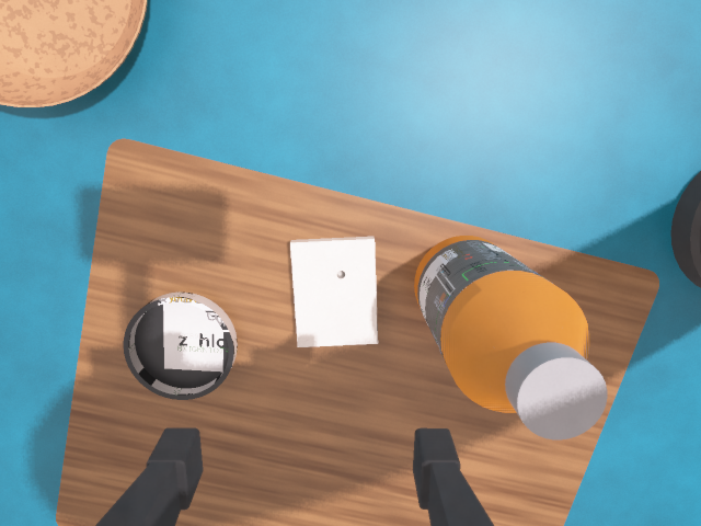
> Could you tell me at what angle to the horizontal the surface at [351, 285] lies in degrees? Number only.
0
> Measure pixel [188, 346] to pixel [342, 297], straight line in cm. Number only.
10.0
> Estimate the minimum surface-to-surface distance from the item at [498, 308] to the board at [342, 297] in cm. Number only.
2.3
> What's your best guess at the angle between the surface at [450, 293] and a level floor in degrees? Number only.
90
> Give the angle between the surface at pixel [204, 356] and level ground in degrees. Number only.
0
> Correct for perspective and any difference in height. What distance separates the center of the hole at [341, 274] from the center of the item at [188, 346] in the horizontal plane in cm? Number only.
10.7
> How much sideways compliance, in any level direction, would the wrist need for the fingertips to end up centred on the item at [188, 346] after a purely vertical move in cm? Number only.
9.2
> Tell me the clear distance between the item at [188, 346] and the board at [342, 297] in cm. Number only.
3.7
